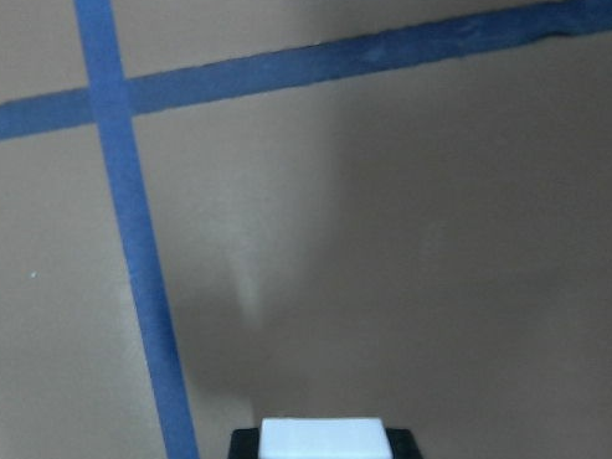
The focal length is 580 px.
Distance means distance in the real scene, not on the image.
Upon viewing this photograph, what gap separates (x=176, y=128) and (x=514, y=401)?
126mm

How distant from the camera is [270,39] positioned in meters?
0.16

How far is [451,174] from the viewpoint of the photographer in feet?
0.54

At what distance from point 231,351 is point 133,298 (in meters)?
0.03

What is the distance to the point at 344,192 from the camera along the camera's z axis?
164 mm

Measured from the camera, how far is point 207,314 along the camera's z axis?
6.66 inches

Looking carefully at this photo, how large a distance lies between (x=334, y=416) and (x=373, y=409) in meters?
0.01

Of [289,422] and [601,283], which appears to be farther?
[601,283]

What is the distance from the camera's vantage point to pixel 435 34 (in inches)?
6.23

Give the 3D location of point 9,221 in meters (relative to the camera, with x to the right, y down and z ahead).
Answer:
(-0.088, -0.002, 0.167)

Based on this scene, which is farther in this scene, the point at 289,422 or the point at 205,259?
the point at 205,259

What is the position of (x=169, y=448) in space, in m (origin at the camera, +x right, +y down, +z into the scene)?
(-0.042, 0.068, 0.174)

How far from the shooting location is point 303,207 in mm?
165

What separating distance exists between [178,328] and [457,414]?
0.09 metres

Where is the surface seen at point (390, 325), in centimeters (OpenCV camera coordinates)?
(2.5, 2.8, 16.9)

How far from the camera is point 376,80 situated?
0.16m

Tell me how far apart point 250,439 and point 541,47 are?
130 millimetres

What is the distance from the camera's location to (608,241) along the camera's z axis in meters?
0.16

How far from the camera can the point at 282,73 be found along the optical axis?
16.0 cm
